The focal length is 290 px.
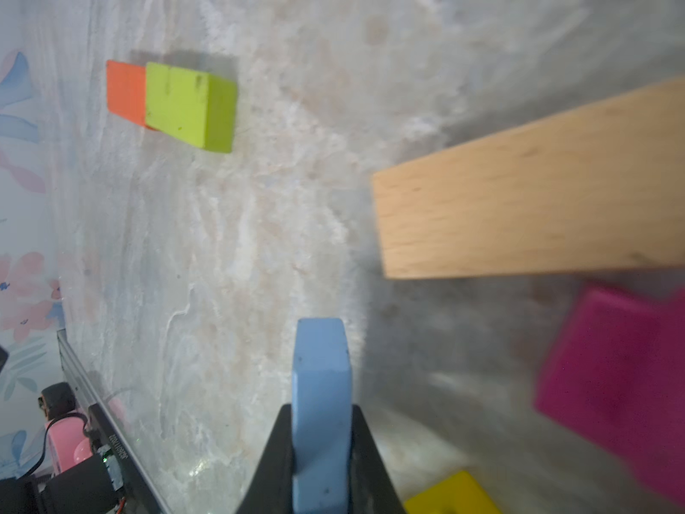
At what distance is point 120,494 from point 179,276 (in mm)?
309

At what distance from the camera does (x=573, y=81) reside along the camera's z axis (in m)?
0.068

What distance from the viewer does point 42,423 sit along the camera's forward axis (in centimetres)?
50.9

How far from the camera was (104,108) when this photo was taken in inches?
8.93

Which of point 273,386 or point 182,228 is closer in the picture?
point 273,386

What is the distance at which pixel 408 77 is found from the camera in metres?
0.088

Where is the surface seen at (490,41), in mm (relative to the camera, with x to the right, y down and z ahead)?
(37, -51, 75)

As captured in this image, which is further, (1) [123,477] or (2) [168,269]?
(1) [123,477]

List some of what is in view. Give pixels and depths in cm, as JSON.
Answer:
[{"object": "tan block", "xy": [548, 186], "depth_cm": 6.1}, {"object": "light blue block", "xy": [320, 418], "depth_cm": 7.1}]

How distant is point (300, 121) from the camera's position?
0.372ft

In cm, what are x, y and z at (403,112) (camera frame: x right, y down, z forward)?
(1.8, -4.2, 9.0)

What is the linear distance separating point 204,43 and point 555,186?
163 mm

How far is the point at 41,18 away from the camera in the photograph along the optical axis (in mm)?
298

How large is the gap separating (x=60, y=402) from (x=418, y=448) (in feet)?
2.015

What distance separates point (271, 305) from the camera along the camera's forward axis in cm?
13.9

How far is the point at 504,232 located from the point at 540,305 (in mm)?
24

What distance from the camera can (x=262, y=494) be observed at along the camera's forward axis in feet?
0.194

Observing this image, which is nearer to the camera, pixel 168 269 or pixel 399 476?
pixel 399 476
